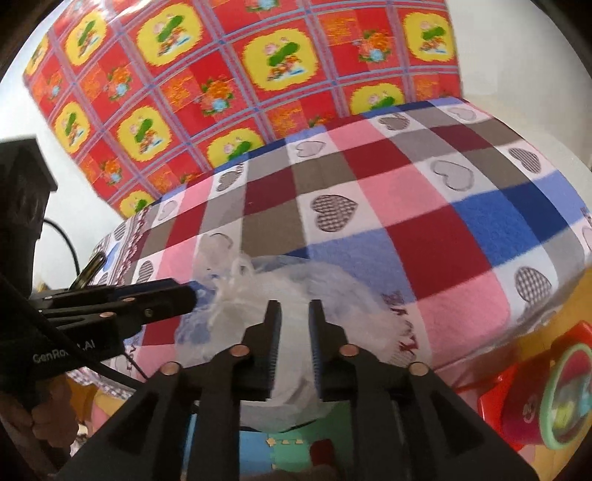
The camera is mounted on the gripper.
**If you measured from the camera, how much farther would point [371, 157] be than point [412, 277]?**
4.0 inches

**If you measured from the camera, how much farther would point [262, 217] be than point [410, 248]?**
3.5 inches

**If you measured from the camera, how much farther would point [268, 163] be than point [383, 300]?**
7.0 inches

**Quick check: how far is point [410, 248] from point [371, 157]?**
5.5 inches

**Where along the depth axis is point [326, 112], counting from the camera?**
13.5 inches

